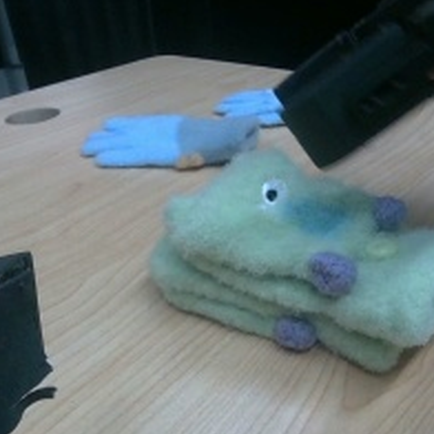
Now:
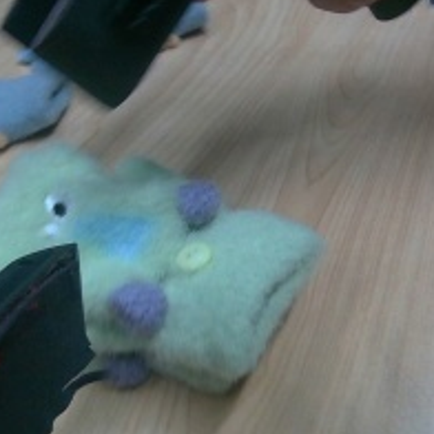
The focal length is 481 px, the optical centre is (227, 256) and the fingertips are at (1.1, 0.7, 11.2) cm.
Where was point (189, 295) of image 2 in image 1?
[375, 274]
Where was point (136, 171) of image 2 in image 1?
[338, 182]
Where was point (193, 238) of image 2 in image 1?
[382, 235]
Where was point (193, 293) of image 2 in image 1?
[379, 273]
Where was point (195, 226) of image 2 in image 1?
[384, 229]
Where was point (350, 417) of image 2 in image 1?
out of view
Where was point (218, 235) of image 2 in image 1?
[402, 240]
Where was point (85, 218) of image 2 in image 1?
[295, 201]
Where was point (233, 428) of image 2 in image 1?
[387, 403]
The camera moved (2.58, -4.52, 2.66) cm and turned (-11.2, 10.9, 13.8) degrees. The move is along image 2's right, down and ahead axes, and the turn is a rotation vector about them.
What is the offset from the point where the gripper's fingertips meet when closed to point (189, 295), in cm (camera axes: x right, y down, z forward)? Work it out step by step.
Match in image 1: (375, 274)
Lens distortion: small
Without the rotation = (375, 274) rotated by (11.2, -10.9, -13.8) degrees = (270, 157)
Parallax in y = 157 − 295 = -138 px
Pixels from centre = 157 − 256 = -99 px
Depth = (focal length × move down − pixels from centre × move ahead) / parallax = (481 × (-4.52) − (-99) × 2.66) / (-138) = (-2174.12 − (-263.34)) / (-138) = -1910.78 / (-138) = 13.8 cm
Right of the camera = (x − centre x) × depth / focal length = (189 − 227) × 13.8 / 481 = -1.1 cm
Down from the camera = (y − centre y) × depth / focal length = (295 − 256) × 13.8 / 481 = 1.1 cm
Offset = (right, down, depth) − fingertips = (-1.1, 1.1, 13.8) − (1.1, 0.7, 11.2) = (-2.2, 0.4, 2.6) cm
If I closed now, would that point be between the fingertips? no
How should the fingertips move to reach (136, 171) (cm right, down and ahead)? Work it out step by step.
Match in image 1: (338, 182)
Lens distortion: small
Without the rotation = (338, 182) rotated by (11.2, -10.9, -13.8) degrees = (216, 70)
Parallax in y = 70 − 171 = -101 px
Pixels from centre = 70 − 256 = -186 px
Depth = (focal length × move down − pixels from centre × move ahead) / parallax = (481 × (-4.52) − (-186) × 2.66) / (-101) = (-2174.12 − (-494.76)) / (-101) = -1679.36 / (-101) = 16.6 cm
Right of the camera = (x − centre x) × depth / focal length = (136 − 227) × 16.6 / 481 = -3.1 cm
Down from the camera = (y − centre y) × depth / focal length = (171 − 256) × 16.6 / 481 = -2.9 cm
Offset = (right, down, depth) − fingertips = (-3.1, -2.9, 16.6) − (1.1, 0.7, 11.2) = (-4.2, -3.6, 5.4) cm
If I closed now, would that point be between the fingertips? no
